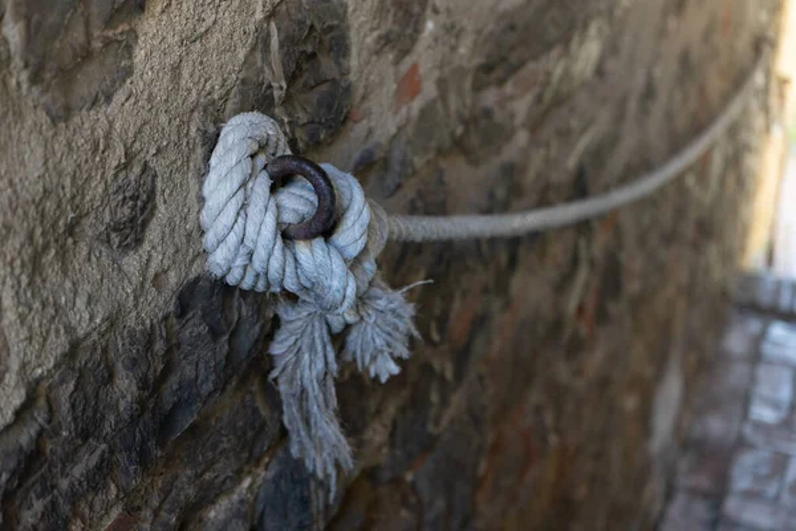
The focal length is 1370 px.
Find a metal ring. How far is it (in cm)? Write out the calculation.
Position in the image: (319, 187)
Edge pixels: (291, 155), (323, 234)
Size in pixels = √((323 − 291)² + (234 − 155)²) = 85 px
Physical size ≈ 7.5 cm
Depth = focal length × physical size / size in pixels = 1370 × 7.5 / 85 = 120.9 cm
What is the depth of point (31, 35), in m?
1.049
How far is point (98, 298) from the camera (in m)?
1.138
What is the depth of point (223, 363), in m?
1.292
